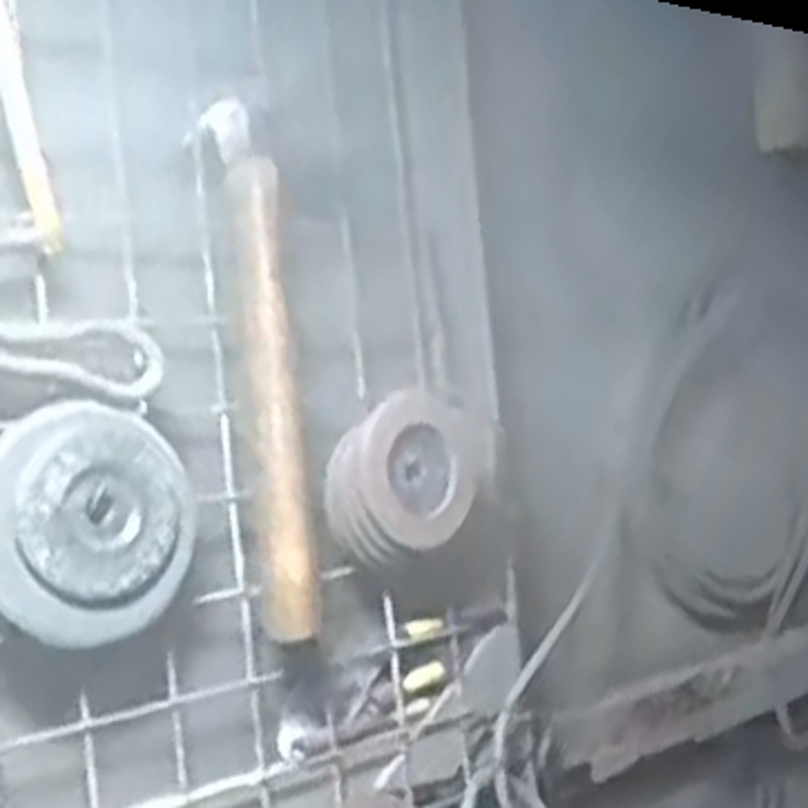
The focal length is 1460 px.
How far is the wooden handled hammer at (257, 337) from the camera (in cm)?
82.9
